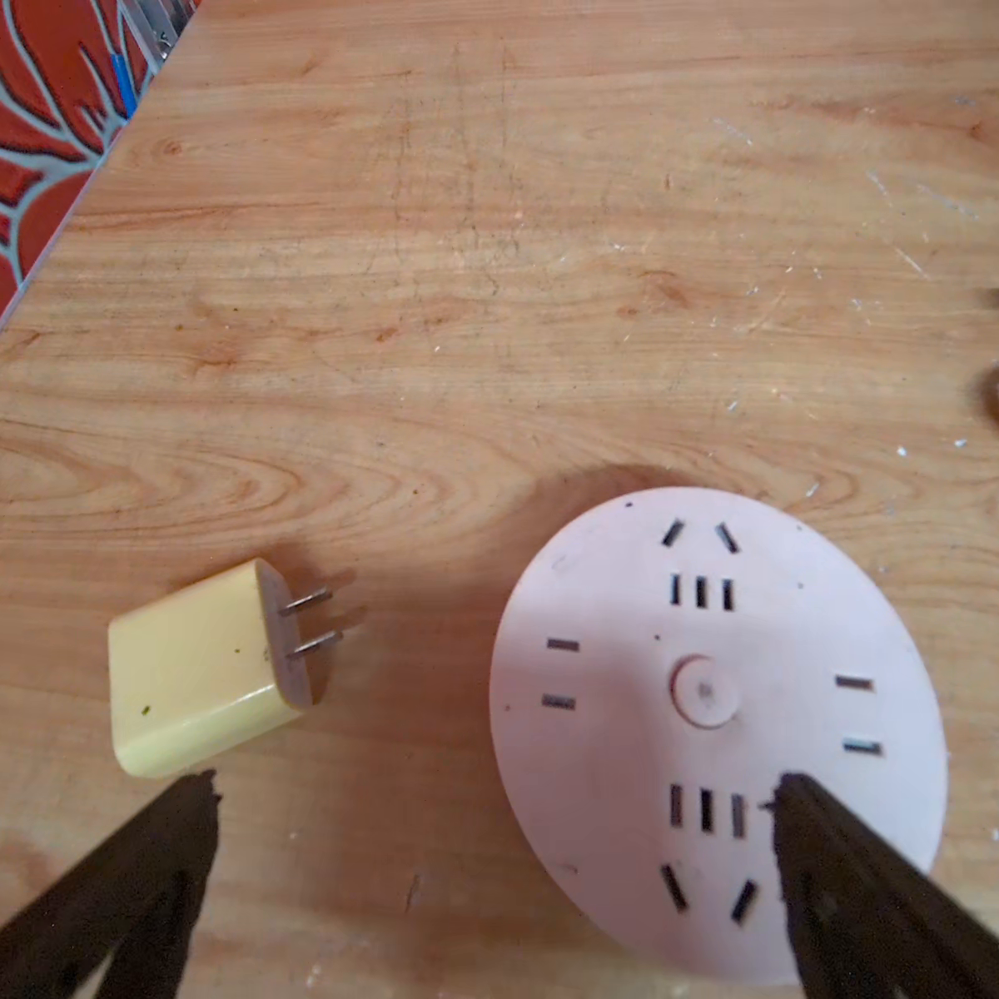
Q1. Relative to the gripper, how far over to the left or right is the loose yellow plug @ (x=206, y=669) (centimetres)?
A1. That's 7.3cm to the left.

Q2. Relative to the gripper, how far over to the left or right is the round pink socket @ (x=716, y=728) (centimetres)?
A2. That's 5.0cm to the right.

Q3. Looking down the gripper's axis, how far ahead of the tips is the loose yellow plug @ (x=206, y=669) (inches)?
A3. Something like 1.9in.

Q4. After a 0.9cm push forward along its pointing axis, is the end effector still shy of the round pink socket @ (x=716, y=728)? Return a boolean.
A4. true

